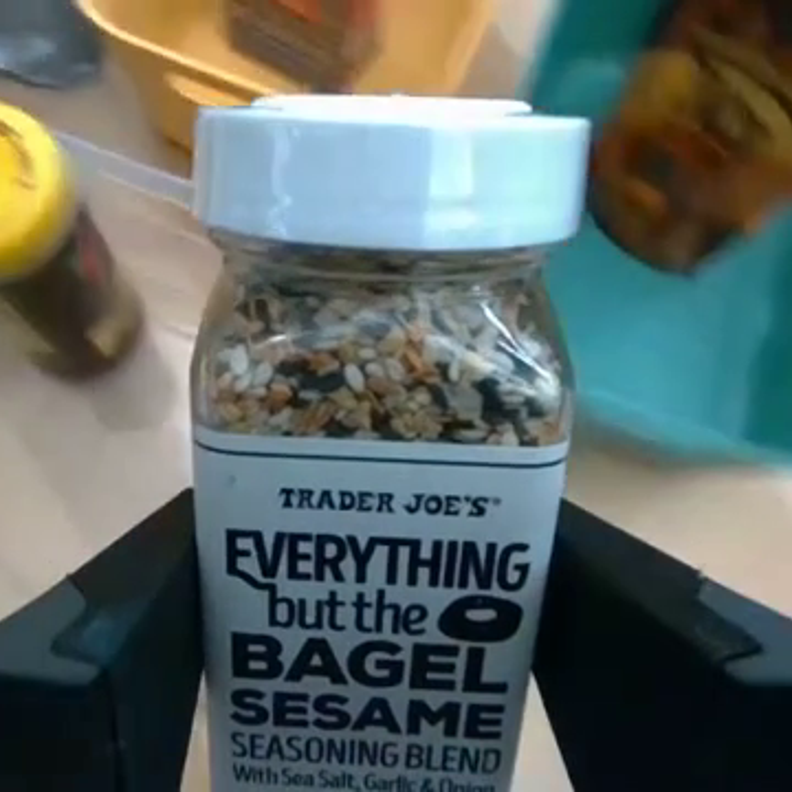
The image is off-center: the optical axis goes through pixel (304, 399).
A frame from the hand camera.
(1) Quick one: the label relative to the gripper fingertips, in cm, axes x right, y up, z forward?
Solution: -1.9, -1.3, -2.5
